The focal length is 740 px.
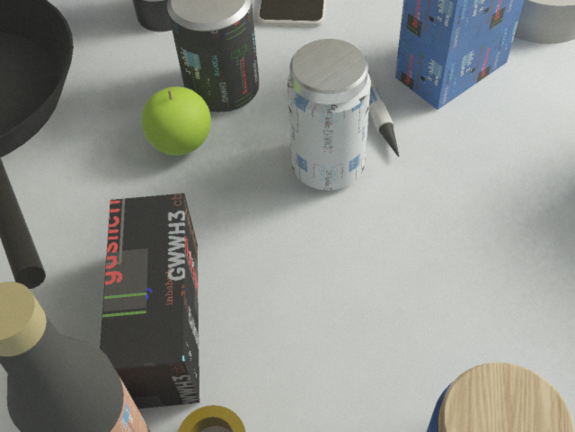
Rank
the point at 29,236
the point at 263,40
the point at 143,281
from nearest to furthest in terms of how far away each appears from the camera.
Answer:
the point at 143,281 → the point at 29,236 → the point at 263,40

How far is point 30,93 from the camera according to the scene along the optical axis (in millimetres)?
735

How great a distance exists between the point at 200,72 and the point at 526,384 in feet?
1.288

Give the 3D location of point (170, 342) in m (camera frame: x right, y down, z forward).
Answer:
(-0.079, 0.085, 0.496)

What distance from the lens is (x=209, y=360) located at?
1.861 ft

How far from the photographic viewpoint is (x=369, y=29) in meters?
0.775

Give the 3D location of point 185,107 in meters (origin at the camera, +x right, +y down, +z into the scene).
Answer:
(-0.089, -0.095, 0.646)

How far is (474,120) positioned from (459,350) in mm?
239

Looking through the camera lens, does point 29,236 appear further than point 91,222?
No

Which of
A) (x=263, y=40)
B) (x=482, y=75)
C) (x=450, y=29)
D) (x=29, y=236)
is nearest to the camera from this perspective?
(x=29, y=236)

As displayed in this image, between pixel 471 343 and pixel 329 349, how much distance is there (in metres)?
0.109

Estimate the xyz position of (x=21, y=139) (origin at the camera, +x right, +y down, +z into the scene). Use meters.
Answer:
(-0.248, -0.071, 0.686)

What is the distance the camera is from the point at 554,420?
1.406ft

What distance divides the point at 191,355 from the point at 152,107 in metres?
0.235

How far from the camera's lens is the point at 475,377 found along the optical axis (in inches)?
17.55

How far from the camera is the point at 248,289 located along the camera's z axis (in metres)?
0.602

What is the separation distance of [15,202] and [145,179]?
0.121m

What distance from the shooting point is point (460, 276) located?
60.0 cm

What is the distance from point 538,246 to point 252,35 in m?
0.310

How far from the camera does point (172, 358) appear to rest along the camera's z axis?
0.490 metres

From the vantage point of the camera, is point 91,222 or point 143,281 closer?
point 143,281

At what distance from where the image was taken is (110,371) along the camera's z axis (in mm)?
413
